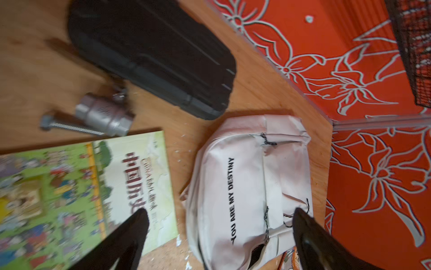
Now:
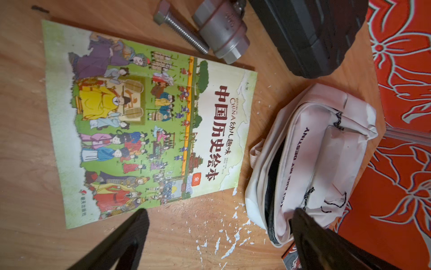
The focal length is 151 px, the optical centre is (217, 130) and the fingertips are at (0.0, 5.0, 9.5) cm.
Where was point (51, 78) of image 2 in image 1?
out of view
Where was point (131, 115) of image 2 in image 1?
[30, 212]
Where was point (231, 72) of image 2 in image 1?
[134, 140]
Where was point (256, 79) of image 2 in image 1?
[163, 136]
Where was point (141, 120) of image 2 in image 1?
[42, 212]
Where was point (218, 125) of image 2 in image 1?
[133, 187]
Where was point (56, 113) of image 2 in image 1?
out of view
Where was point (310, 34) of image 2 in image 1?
[184, 96]
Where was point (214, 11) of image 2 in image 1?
[88, 109]
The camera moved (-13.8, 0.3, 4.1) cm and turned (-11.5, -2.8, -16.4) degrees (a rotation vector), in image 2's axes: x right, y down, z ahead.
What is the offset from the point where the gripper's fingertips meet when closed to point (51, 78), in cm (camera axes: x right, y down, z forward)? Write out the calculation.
In image 1: out of view, so can't triangulate
Depth: about 13.2 cm
Right of the camera: about -14.6 cm
Down from the camera: about -4.2 cm
From the fingertips = (right, down, depth) - fingertips = (-14.6, -4.2, 13.2) - (0.0, 5.0, 9.5) = (-14.6, -9.2, 3.7) cm
Would the fingertips close on that exact spot? no
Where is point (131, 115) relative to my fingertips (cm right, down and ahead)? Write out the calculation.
In image 1: (30, 212)
Lens distortion: small
With the camera's turn undone = (30, 212) rotated by (11.5, 2.8, 16.4) degrees = (46, 126)
Disparity in x = 46 - 131 = -85 px
Pixels from centre = 46 - 217 = -171 px
Depth = (focal length * move right - pixels from centre * move ahead) / disparity = (151 * (-13.8) - (-171) * 4.1) / (-85) = (-2083.8 - (-701.1)) / (-85) = -1382.7 / (-85) = 16.3 cm
Right of the camera = (x - centre x) * depth / focal length = (131 - 217) * 16.3 / 151 = -9.3 cm
Down from the camera = (y - centre y) * depth / focal length = (115 - 130) * 16.3 / 151 = -1.6 cm
From the fingertips = (right, down, depth) - fingertips = (-9.3, -1.6, 16.3) - (0.0, 5.0, 9.5) = (-9.3, -6.6, 6.8) cm
Would the fingertips close on that exact spot? no
